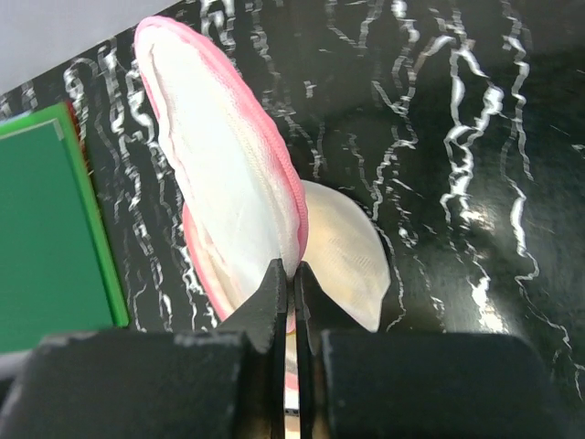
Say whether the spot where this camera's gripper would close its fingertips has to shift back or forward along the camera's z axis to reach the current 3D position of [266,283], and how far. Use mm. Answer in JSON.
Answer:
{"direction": "back", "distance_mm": 32}

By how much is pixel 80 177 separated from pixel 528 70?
0.52 meters

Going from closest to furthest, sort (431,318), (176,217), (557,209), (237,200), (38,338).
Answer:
(237,200) < (557,209) < (431,318) < (176,217) < (38,338)

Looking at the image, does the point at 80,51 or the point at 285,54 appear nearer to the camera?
the point at 285,54

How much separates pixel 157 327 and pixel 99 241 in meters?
0.14

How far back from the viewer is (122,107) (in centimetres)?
44.2

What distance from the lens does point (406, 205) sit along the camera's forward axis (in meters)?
0.33

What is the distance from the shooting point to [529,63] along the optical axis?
0.27 m

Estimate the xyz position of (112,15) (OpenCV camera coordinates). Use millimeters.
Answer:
(-218, -248, 421)

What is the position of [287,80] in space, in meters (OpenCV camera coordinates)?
(-0.009, -0.141, 0.352)

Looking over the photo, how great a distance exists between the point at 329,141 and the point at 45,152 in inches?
15.91

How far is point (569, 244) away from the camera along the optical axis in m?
0.28

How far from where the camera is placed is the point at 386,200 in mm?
334

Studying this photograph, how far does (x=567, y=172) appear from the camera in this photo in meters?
0.28

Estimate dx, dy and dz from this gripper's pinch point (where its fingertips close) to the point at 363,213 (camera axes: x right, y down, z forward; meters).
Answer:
(0.066, -0.029, 0.195)

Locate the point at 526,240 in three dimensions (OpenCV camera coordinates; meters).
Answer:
(0.191, 0.014, 0.293)

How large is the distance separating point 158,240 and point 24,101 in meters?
0.30

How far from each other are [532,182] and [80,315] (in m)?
0.58

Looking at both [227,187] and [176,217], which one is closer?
[227,187]

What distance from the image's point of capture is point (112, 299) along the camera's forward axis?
50.4 cm

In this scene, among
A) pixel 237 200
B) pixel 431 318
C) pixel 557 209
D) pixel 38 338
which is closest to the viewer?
pixel 237 200

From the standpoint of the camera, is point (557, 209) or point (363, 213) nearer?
point (557, 209)

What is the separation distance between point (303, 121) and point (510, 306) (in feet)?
0.83

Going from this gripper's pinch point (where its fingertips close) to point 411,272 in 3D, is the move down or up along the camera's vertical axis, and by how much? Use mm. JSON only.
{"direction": "down", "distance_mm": 26}

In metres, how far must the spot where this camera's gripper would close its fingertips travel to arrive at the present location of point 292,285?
0.03

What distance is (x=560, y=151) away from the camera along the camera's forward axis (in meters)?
0.27

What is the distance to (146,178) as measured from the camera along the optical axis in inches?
17.60
